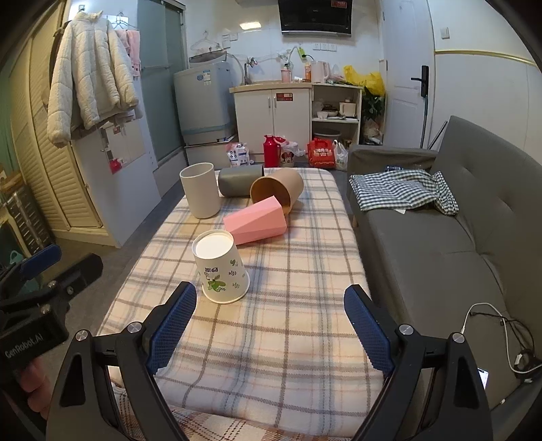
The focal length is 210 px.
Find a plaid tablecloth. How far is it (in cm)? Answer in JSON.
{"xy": [288, 322], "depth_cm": 24.2}
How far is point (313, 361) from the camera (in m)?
0.199
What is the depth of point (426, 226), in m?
0.663
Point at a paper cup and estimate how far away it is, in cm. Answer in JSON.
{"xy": [221, 266], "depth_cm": 23.8}
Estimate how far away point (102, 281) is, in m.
0.906
